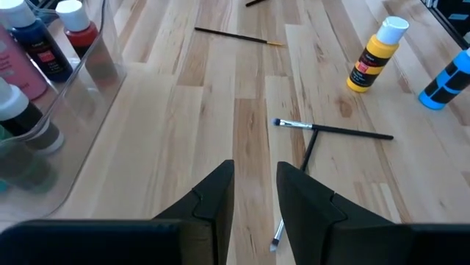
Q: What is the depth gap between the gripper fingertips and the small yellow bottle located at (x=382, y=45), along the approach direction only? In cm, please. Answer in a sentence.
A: The small yellow bottle located at (x=382, y=45) lies ahead of the gripper tips, along the gripper axis, by 21.1 cm.
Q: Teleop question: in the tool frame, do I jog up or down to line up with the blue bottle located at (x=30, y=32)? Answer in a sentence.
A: In the end effector's frame, the vertical direction toward the blue bottle located at (x=30, y=32) is up.
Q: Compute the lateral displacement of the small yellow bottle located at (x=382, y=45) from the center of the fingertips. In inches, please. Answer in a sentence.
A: The lateral move that lines the hand up with the small yellow bottle located at (x=382, y=45) is 6.6 in right.
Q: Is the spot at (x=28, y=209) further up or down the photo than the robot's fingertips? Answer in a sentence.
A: The spot at (x=28, y=209) is further down in the photo.
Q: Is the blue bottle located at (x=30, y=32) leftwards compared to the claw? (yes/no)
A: Yes.
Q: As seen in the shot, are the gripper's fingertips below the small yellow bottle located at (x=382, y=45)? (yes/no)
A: Yes.
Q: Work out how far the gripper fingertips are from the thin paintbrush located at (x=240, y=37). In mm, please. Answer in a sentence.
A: The separation between the fingertips and the thin paintbrush located at (x=240, y=37) measures 348 mm.
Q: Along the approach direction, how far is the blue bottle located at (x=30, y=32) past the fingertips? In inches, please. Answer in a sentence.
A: The approach-axis offset between the TCP and the blue bottle located at (x=30, y=32) is 7.6 in.
